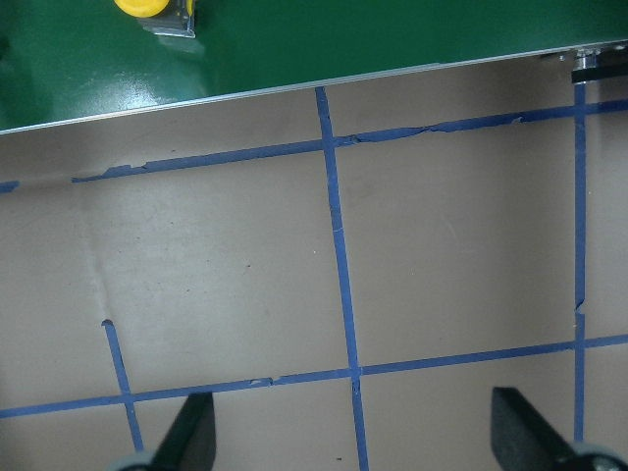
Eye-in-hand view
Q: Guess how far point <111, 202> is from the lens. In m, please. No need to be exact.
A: 0.44 metres
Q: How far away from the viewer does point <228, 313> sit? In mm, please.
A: 464 millimetres
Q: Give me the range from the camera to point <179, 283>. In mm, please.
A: 456 millimetres
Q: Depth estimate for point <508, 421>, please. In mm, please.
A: 132 millimetres
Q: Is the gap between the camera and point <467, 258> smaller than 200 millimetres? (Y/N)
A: N
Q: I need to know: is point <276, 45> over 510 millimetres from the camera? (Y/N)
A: N
